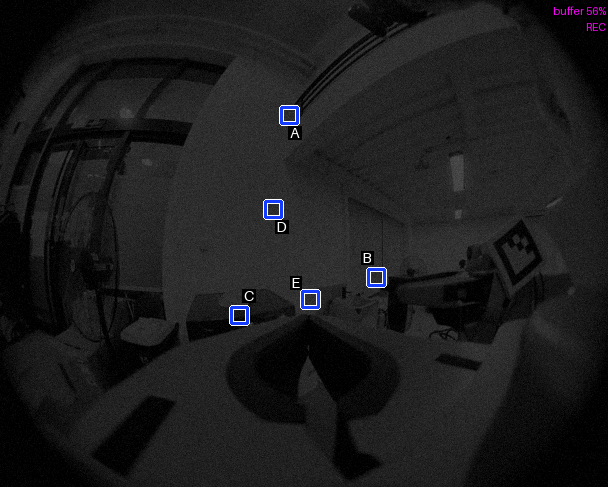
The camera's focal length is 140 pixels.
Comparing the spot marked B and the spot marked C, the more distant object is the spot marked B.
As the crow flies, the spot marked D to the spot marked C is 1.22 m.
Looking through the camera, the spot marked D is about 1.60 m away.
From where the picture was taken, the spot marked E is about 1.84 m away.
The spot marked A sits 1.79 m from the camera.
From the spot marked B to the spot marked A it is 3.76 m.
